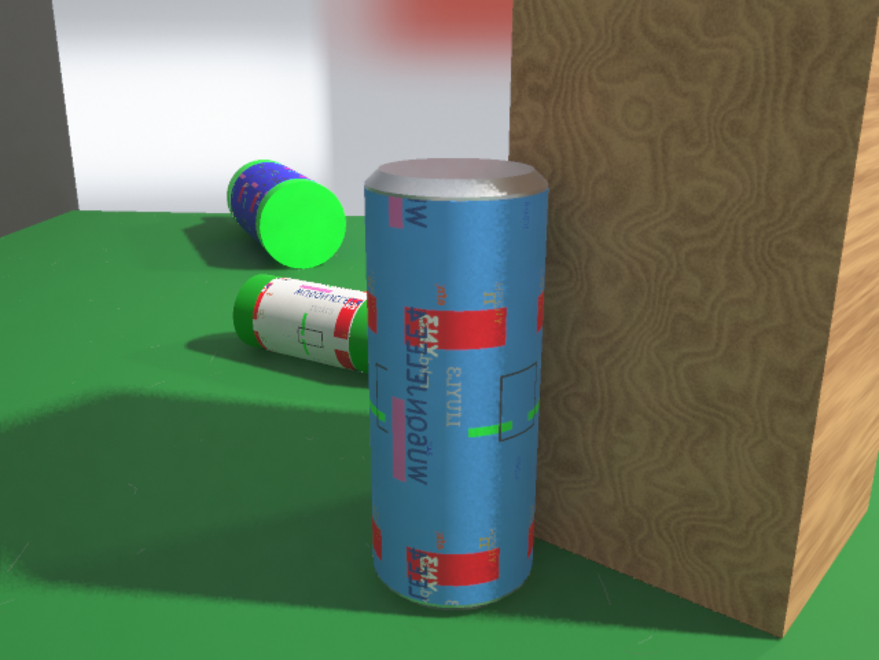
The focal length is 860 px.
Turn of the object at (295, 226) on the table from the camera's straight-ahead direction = 23°
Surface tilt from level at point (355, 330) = 68°
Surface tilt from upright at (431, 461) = 0°
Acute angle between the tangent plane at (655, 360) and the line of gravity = 0°
